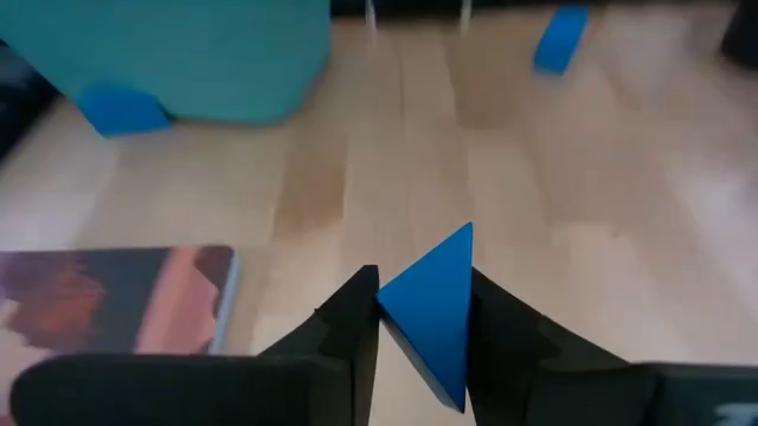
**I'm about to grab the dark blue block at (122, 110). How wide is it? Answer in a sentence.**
Side to side, the width of the dark blue block at (122, 110) is about 1.6 inches.

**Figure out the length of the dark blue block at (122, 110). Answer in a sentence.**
The length of the dark blue block at (122, 110) is about 2.5 inches.

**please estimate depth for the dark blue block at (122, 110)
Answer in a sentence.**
The camera's distance to the dark blue block at (122, 110) comes out to 12.4 inches.

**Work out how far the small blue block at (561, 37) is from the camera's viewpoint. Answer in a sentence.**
The distance between the lens and the small blue block at (561, 37) is 13.5 inches.

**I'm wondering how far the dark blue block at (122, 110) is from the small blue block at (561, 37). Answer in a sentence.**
The small blue block at (561, 37) and the dark blue block at (122, 110) sit about 15.2 inches from each other.

